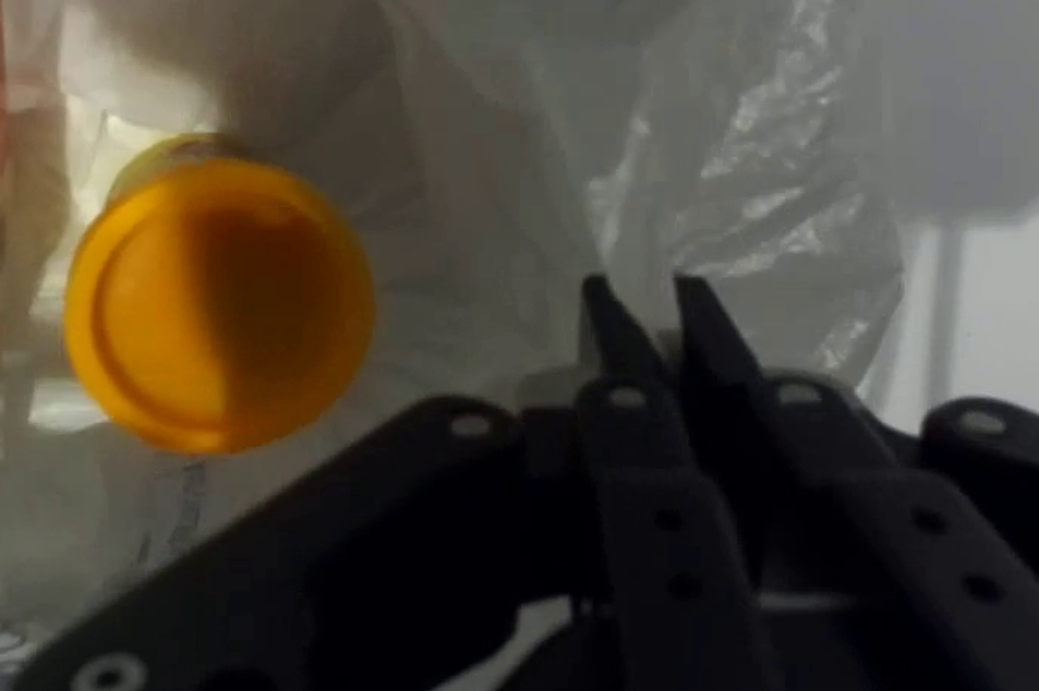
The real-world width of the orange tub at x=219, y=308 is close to 5.1 cm.
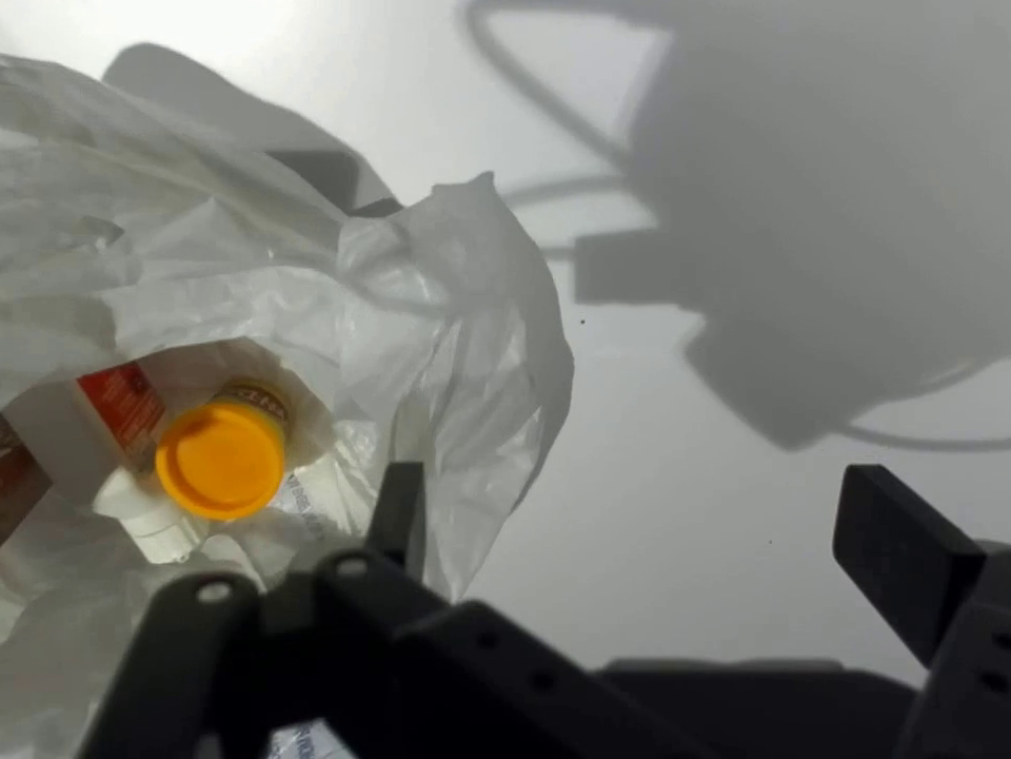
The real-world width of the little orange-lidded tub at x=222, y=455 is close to 5.9 cm.
